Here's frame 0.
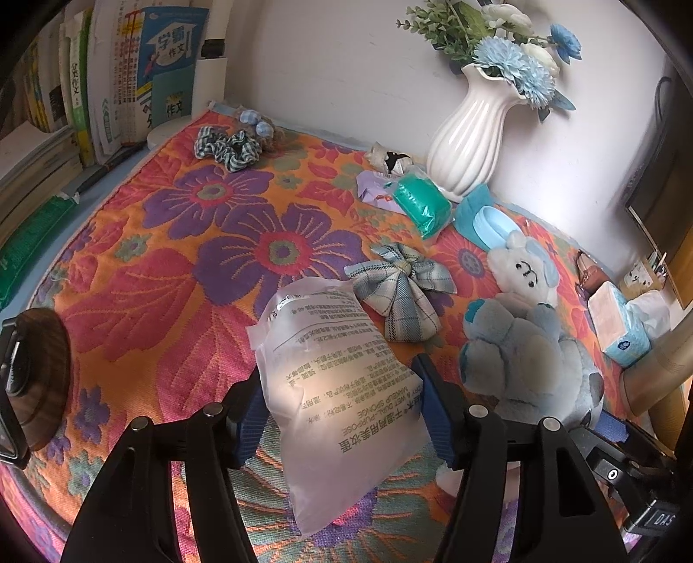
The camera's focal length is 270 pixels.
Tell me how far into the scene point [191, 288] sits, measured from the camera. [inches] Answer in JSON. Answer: {"estimate_in": 5.4}
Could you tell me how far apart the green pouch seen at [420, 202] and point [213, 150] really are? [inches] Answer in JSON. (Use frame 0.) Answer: {"estimate_in": 7.8}
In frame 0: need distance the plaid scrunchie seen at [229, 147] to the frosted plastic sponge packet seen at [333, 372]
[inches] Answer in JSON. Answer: {"estimate_in": 9.5}
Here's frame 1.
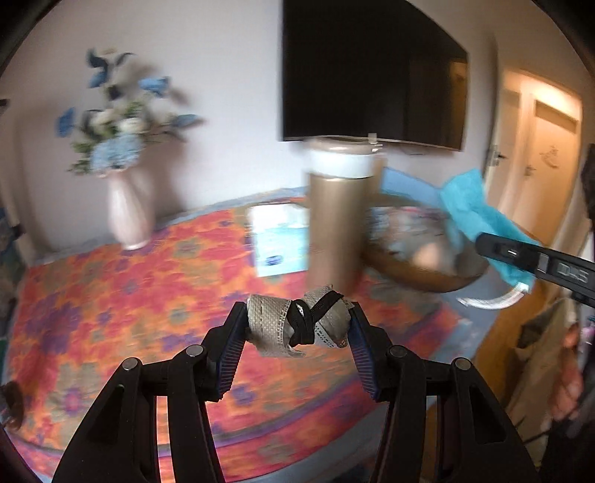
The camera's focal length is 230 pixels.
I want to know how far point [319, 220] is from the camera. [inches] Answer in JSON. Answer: {"estimate_in": 9.0}
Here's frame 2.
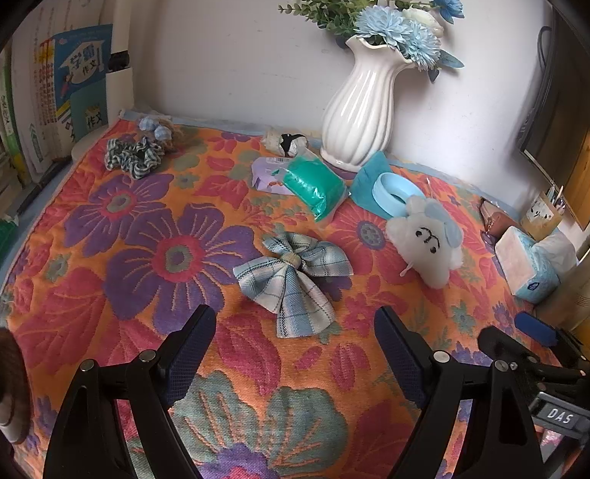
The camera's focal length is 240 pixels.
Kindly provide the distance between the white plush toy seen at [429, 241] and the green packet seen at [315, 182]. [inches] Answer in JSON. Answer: {"estimate_in": 4.3}
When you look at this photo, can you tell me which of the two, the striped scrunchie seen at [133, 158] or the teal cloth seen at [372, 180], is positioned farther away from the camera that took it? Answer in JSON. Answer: {"estimate": "teal cloth"}
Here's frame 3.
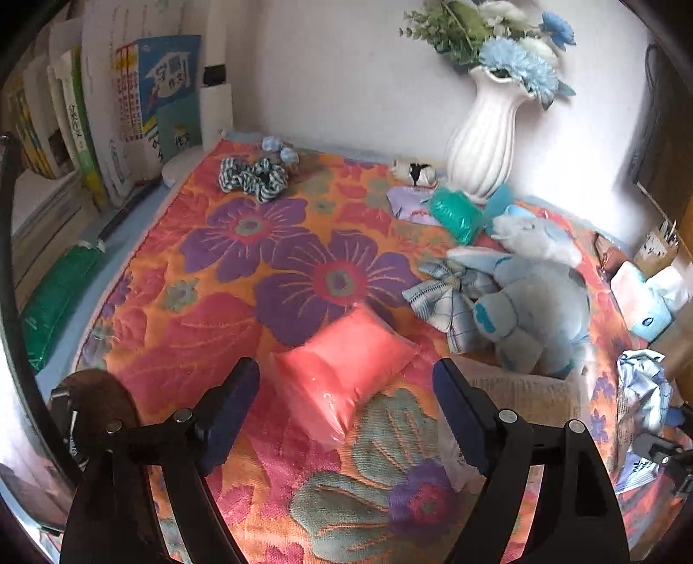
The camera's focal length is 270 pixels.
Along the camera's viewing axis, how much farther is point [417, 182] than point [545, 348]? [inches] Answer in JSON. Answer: {"estimate_in": 6.4}
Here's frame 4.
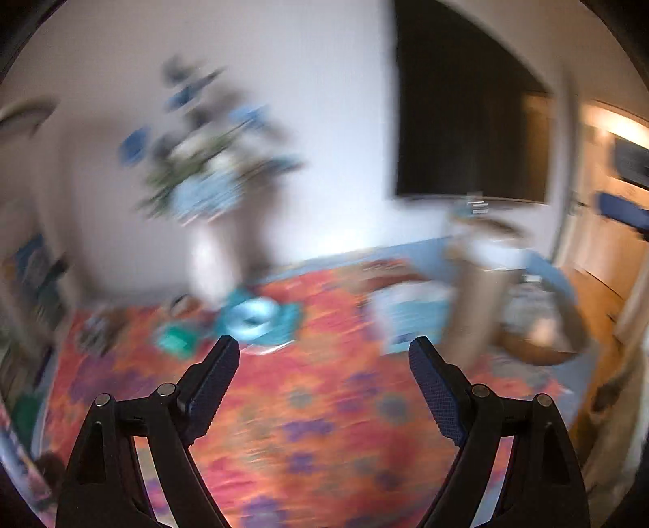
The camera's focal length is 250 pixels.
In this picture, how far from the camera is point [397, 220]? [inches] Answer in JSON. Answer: {"estimate_in": 24.7}
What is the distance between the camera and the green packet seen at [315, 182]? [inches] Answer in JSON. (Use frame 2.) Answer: {"estimate_in": 7.3}
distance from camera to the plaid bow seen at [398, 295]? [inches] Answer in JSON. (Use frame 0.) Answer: {"estimate_in": 6.2}
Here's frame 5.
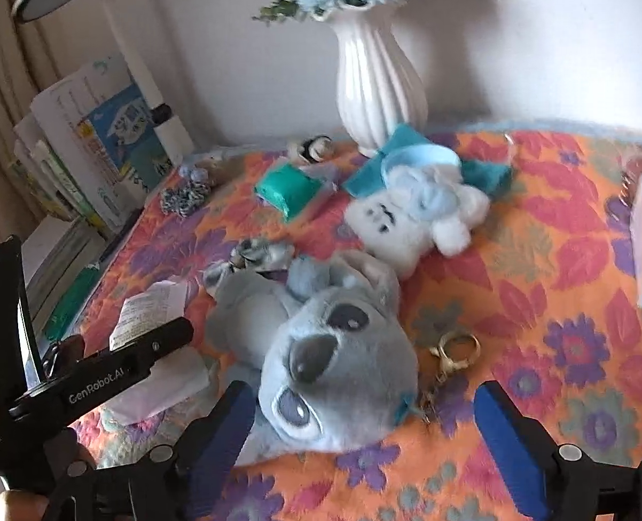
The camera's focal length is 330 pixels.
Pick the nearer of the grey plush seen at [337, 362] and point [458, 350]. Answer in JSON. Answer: {"estimate": "grey plush seen at [337, 362]"}
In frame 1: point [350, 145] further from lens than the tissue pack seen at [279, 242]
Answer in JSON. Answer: {"estimate": false}
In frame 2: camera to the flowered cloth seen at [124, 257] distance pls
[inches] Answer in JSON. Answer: {"estimate_in": 5.4}
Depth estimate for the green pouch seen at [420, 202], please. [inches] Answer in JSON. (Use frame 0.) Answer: {"estimate_in": 7.9}
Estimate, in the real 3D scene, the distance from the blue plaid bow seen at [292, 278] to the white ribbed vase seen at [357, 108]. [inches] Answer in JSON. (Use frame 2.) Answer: {"estimate_in": 8.2}
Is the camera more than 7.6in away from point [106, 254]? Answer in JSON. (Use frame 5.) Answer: {"estimate": true}
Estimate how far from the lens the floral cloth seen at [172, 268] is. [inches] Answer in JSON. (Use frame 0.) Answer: {"estimate_in": 5.5}
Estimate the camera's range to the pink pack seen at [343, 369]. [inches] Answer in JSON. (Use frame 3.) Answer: {"estimate_in": 4.8}
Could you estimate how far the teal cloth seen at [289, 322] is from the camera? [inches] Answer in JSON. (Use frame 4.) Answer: {"estimate_in": 14.5}
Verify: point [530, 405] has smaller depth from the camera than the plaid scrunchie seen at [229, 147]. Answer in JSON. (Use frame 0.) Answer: {"estimate": true}
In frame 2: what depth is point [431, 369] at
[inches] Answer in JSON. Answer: {"estimate_in": 2.4}
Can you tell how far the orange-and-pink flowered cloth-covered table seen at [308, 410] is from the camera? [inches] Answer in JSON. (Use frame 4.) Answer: {"estimate_in": 9.8}
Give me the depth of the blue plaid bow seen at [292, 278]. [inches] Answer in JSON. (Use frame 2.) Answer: {"estimate_in": 5.5}
